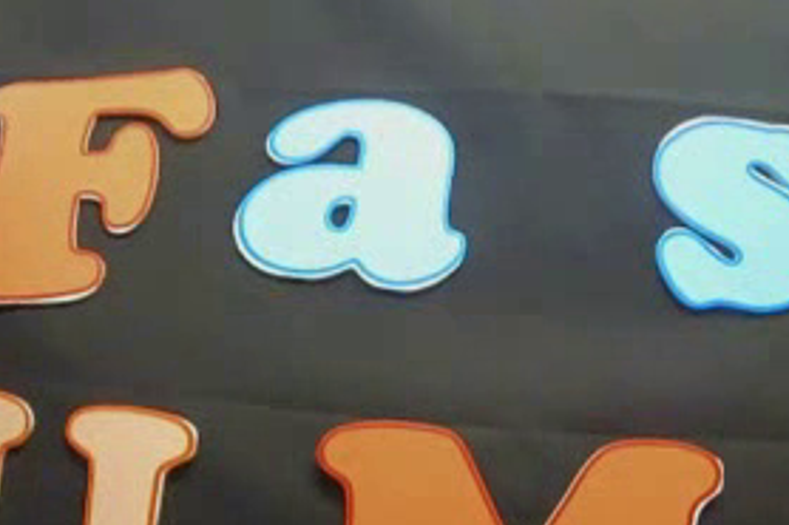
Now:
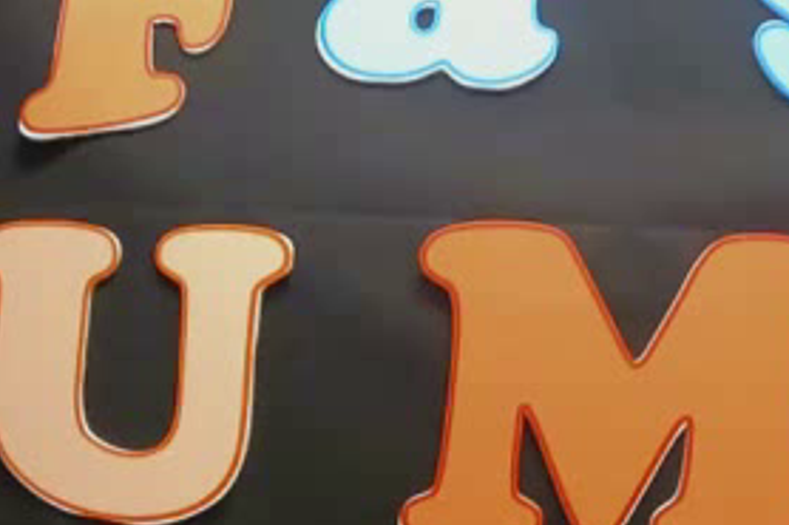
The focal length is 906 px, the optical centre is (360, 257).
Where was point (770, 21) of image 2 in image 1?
[674, 228]
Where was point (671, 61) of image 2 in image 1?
[574, 266]
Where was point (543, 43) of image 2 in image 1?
[451, 247]
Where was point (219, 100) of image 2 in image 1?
[138, 282]
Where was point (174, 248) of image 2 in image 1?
[84, 424]
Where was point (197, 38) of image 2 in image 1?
[120, 218]
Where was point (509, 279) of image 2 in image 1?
[402, 476]
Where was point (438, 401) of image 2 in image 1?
out of view
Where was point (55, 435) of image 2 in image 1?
out of view
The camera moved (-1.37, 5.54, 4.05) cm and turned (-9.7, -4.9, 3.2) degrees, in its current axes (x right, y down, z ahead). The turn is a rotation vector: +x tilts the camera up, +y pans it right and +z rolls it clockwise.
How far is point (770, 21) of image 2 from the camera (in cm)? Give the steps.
Same point in image 1: (674, 228)
Lens distortion: too large to triangulate
Estimated depth ≈ 76.8 cm
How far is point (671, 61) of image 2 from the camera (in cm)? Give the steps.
Same point in image 1: (574, 266)
Lens distortion: too large to triangulate
Estimated depth ≈ 77.8 cm
